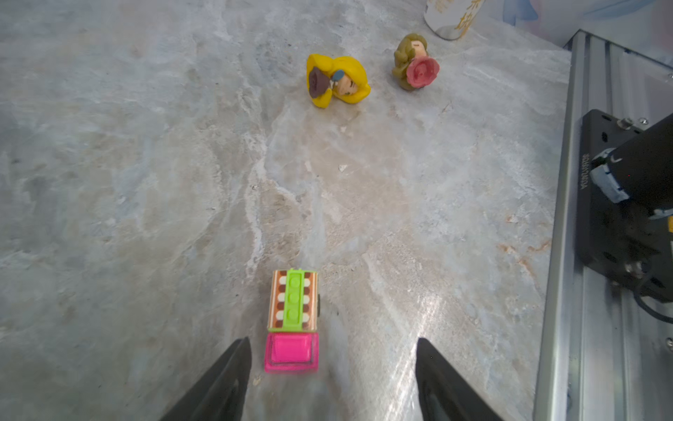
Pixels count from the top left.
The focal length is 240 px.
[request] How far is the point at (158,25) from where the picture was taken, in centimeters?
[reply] 25.7 cm
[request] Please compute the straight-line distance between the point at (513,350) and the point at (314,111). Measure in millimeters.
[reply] 239 mm
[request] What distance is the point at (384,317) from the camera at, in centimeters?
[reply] 15.7 cm
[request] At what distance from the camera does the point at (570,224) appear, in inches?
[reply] 8.2 in
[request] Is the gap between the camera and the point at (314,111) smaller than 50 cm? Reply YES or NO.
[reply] YES
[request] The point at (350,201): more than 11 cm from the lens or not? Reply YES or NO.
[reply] YES
